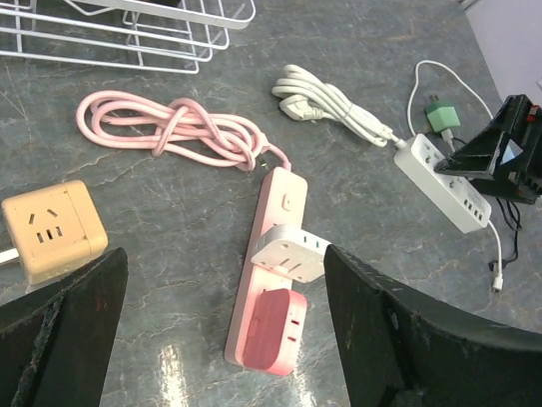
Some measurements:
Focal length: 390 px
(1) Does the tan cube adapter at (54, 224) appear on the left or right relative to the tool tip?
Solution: Left.
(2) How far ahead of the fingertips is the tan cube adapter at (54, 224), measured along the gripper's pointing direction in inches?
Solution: Around 3.3 inches.
